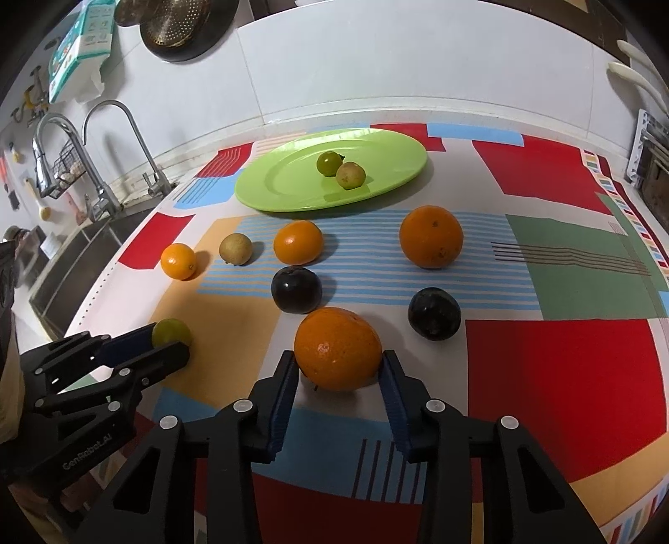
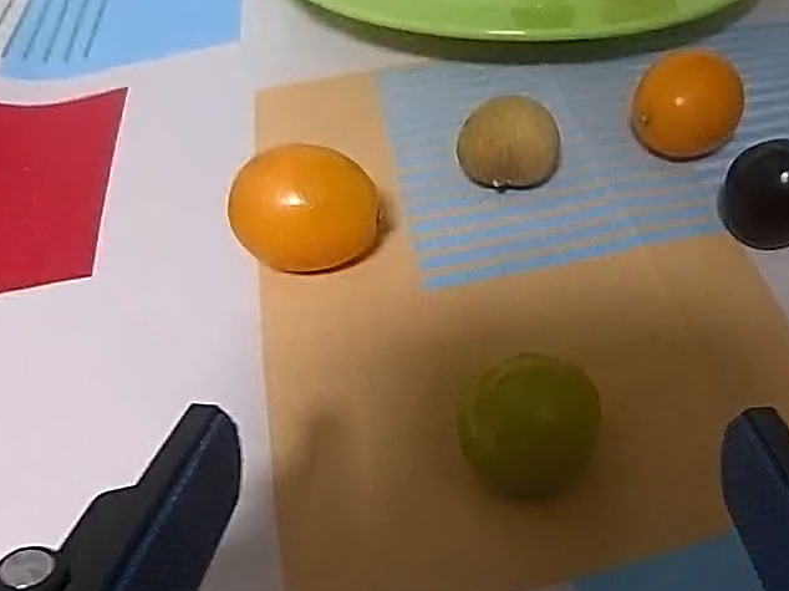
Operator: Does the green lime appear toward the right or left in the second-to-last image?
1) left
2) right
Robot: 1) left
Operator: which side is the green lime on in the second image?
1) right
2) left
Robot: 1) right
